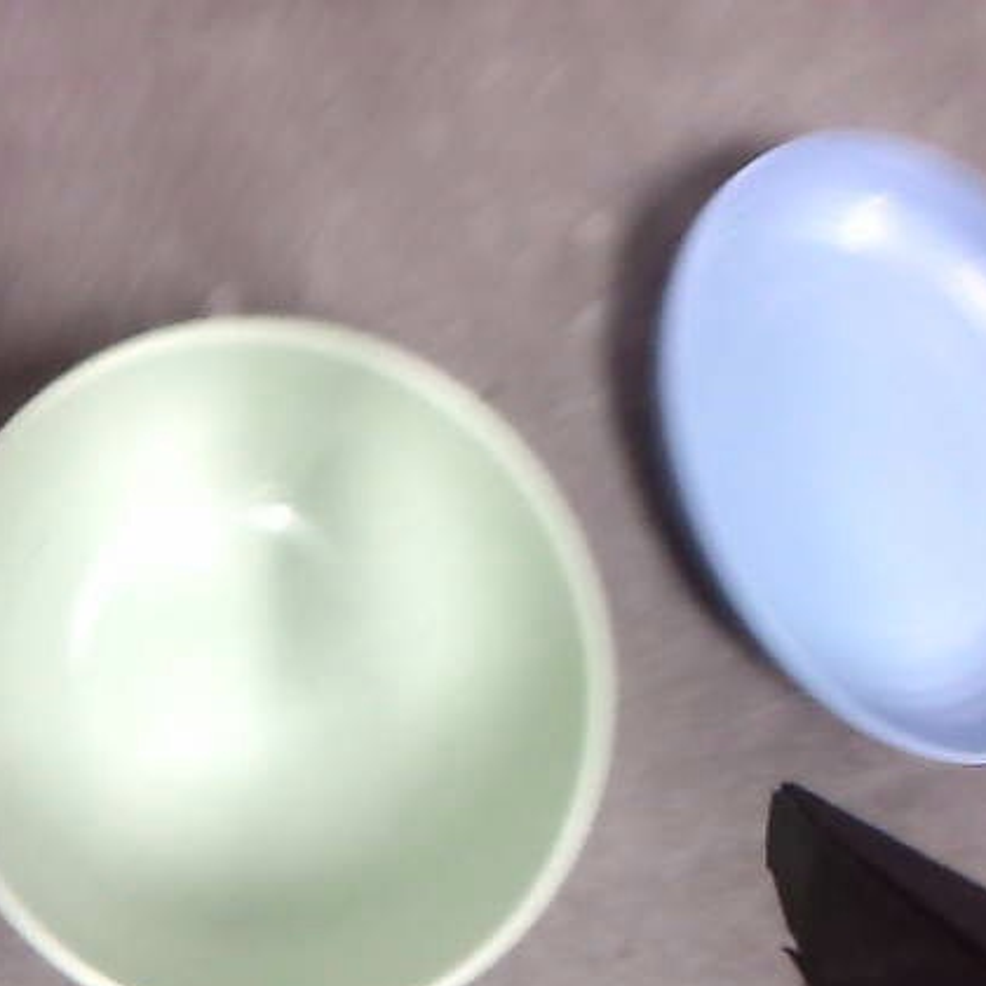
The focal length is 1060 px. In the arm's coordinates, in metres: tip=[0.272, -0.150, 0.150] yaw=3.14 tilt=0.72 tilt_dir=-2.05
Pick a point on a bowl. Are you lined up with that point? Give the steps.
Bowl: pixel (257, 681)
Spot straight below the gripper: (177, 841)
Gap right in the picture: about 0.019 m
Gap up in the picture: about 0.037 m
Picture right, in the arm's axes = (cos(yaw), sin(yaw)) = (cos(3.14), sin(3.14)) = (-1.000, 0.002)
Picture up, in the arm's axes = (-sin(yaw), cos(yaw)) = (-0.002, -1.000)
Move = gap right * picture right + gap up * picture up = 0.019 * (-1.000, 0.002) + 0.037 * (-0.002, -1.000) = (-0.019, -0.037) m
Target = tip + move = (0.272, -0.150) + (-0.019, -0.037) = (0.253, -0.187) m
Length of the move = sqrt((-0.019)^2 + (-0.037)^2) = 0.042 m
Lined up (within 0.02 m)? 0.042 >= 0.02, so no
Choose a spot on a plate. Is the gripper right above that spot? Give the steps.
Plate: pixel (890, 449)
Spot straight below the gripper: (177, 841)
Gap right in the picture: about 0.226 m
Gap up in the picture: about 0.122 m
Picture right, in the arm's axes = (cos(yaw), sin(yaw)) = (cos(3.14), sin(3.14)) = (-1.000, 0.002)
Picture up, in the arm's axes = (-sin(yaw), cos(yaw)) = (-0.002, -1.000)
Move = gap right * picture right + gap up * picture up = 0.226 * (-1.000, 0.002) + 0.122 * (-0.002, -1.000) = (-0.226, -0.122) m
Target = tip + move = (0.272, -0.150) + (-0.226, -0.122) = (0.046, -0.272) m
Length of the move = sqrt((-0.226)^2 + (-0.122)^2) = 0.257 m
Lined up (within 0.02 m)? 0.257 >= 0.02, so no
